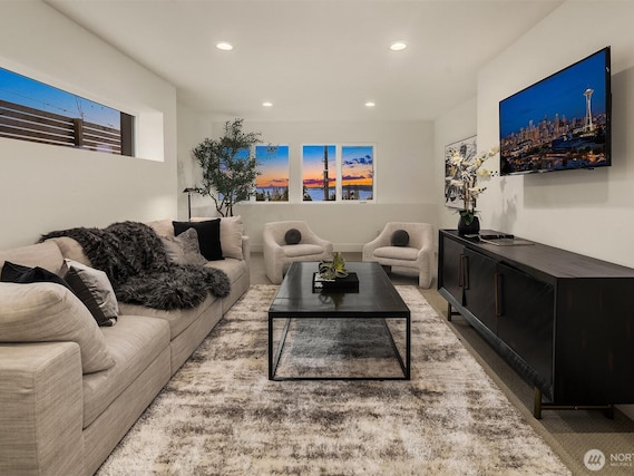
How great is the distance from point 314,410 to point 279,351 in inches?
29.2

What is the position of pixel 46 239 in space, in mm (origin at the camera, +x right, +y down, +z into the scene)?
(-1938, 8, 2984)

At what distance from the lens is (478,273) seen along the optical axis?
298cm

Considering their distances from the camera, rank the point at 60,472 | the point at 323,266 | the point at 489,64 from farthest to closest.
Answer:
the point at 489,64
the point at 323,266
the point at 60,472

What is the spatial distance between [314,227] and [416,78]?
380 cm

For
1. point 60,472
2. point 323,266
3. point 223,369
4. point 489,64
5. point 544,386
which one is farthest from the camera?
point 489,64

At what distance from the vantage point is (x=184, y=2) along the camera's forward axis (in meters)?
2.94

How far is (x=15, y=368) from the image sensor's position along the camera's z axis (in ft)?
4.42

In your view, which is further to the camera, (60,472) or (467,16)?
(467,16)

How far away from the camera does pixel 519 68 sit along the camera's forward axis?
349 centimetres

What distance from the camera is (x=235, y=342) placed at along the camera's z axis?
3.13 metres

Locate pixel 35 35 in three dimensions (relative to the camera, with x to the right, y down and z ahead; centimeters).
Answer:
(-199, -143, 294)

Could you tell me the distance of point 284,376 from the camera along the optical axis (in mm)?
2541

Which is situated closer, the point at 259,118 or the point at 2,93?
the point at 2,93

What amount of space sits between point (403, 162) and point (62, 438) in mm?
7303

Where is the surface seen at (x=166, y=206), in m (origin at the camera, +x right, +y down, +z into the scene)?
(-1.86, -0.39, 5.11)

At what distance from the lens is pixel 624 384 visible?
6.15ft

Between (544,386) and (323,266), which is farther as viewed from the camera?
(323,266)

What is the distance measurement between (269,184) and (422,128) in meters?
3.19

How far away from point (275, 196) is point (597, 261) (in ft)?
20.9

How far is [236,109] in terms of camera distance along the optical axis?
21.8ft

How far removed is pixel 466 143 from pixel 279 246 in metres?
3.24

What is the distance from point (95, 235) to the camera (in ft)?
9.92
